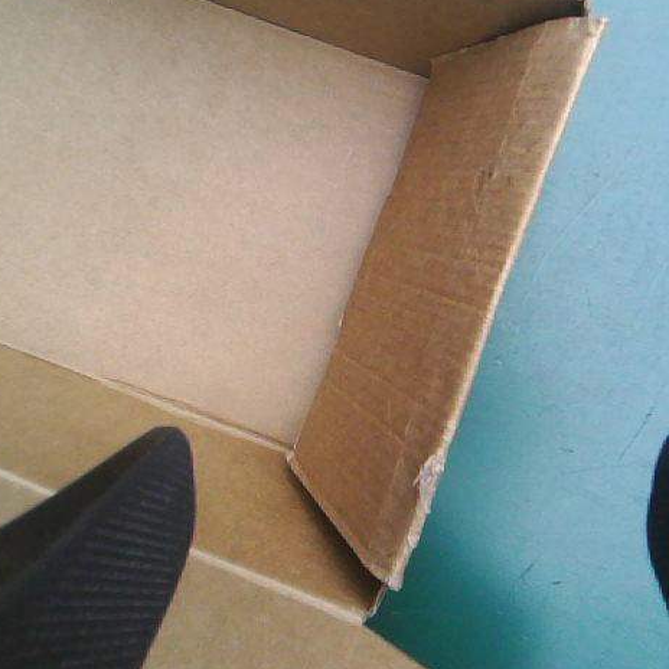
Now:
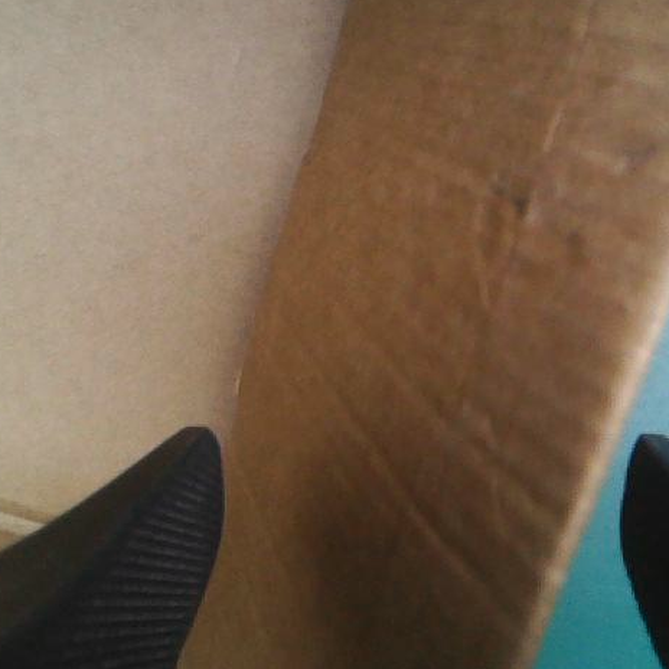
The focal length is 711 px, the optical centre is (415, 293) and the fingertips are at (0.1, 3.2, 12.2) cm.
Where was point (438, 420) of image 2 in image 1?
[456, 261]
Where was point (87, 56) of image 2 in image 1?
[270, 151]
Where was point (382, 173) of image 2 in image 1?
[432, 185]
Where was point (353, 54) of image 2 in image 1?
[418, 142]
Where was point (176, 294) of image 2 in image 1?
[304, 281]
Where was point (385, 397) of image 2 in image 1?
[431, 267]
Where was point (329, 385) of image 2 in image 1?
[401, 282]
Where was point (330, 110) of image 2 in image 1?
[405, 170]
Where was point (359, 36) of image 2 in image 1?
[421, 135]
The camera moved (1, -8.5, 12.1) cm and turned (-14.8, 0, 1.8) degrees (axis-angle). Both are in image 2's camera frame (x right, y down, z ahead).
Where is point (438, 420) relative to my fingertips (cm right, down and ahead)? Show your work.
In image 1: (456, 261)
Lens distortion: small
Corrected for the turn = (456, 261) rotated by (14.8, 0, -1.8) degrees = (454, 69)
Shift in y = 69 - 420 = -351 px
Pixels from centre = 69 - 293 = -224 px
Depth = (focal length * move down - pixels from centre * move ahead) / shift = (711 * (-8.5) - (-224) * 12.1) / (-351) = (-6043.5 - (-2710.4)) / (-351) = -3333.1 / (-351) = 9.5 cm
Right of the camera = (x - centre x) * depth / focal length = (438 - 415) * 9.5 / 711 = 0.3 cm
Down from the camera = (y - centre y) * depth / focal length = (420 - 293) * 9.5 / 711 = 1.7 cm
From the fingertips = (right, down, depth) - fingertips = (0.3, 1.7, 9.5) - (0.1, 3.2, 12.2) = (0.2, -1.5, -2.7) cm
Between the fingers? no
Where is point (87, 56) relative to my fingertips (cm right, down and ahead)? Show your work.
In image 1: (270, 151)
Lens distortion: small
Corrected for the turn = (270, 151) rotated by (14.8, 0, -1.8) degrees = (249, -50)
Shift in x = 249 - 87 = 162 px
Pixels from centre = 249 - 415 = -166 px
Depth = (focal length * move right - pixels from centre * move ahead) / shift = (711 * 1 - (-166) * 12.1) / 162 = (711 - (-2008.6)) / 162 = 2719.6 / 162 = 16.8 cm
Right of the camera = (x - centre x) * depth / focal length = (87 - 415) * 16.8 / 711 = -7.8 cm
Down from the camera = (y - centre y) * depth / focal length = (56 - 293) * 16.8 / 711 = -5.6 cm
From the fingertips = (right, down, depth) - fingertips = (-7.8, -5.6, 16.8) - (0.1, 3.2, 12.2) = (-7.9, -8.8, 4.6) cm
Between the fingers? no
